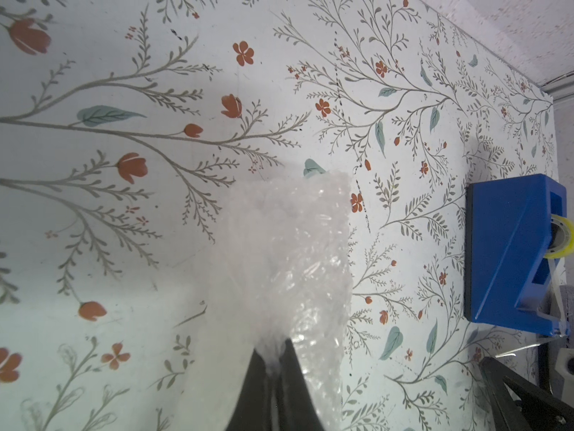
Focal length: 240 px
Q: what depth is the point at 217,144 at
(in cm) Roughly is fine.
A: 15
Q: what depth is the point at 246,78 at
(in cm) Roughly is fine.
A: 17
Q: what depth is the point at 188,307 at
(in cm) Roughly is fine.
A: 14
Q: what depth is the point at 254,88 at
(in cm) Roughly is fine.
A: 17
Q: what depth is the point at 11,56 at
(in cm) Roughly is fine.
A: 11
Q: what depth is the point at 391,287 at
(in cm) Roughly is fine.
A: 22
